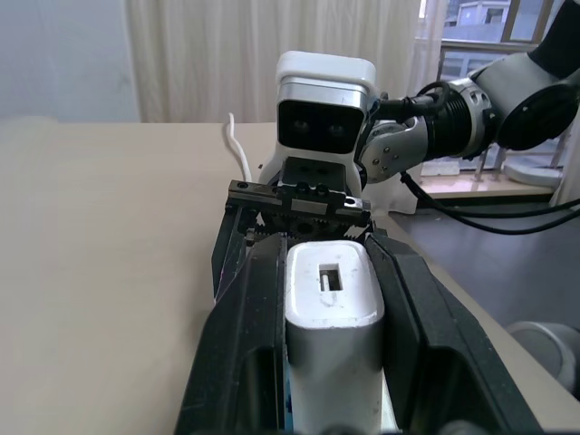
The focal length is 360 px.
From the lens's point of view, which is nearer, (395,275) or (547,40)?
(395,275)

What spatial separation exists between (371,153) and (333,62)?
0.389 feet

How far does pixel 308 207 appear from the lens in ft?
0.610

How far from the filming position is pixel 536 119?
273mm

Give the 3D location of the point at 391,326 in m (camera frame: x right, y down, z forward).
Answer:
(0.021, 0.022, 0.073)

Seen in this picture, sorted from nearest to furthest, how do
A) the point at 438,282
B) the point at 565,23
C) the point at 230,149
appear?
the point at 438,282 < the point at 565,23 < the point at 230,149

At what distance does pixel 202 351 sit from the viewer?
6.2cm

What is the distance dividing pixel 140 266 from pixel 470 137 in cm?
27.1

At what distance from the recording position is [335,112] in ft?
0.545

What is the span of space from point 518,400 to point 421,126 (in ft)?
0.821

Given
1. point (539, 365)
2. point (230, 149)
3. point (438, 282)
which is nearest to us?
point (438, 282)

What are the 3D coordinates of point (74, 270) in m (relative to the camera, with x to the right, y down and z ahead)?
(-0.144, 0.034, 0.236)

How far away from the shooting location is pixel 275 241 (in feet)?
0.306

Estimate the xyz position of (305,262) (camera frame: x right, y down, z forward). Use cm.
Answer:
(0.4, 1.1, 9.1)

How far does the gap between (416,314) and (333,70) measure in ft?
0.419

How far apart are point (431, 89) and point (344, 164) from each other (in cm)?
15.0

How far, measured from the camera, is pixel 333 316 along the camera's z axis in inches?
2.92

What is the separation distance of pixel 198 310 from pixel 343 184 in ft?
0.358

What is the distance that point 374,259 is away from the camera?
0.089 m

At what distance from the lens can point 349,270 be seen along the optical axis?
0.088m

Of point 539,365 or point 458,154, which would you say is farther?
point 458,154

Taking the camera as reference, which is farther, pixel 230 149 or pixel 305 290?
pixel 230 149

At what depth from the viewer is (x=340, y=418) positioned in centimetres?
8.5
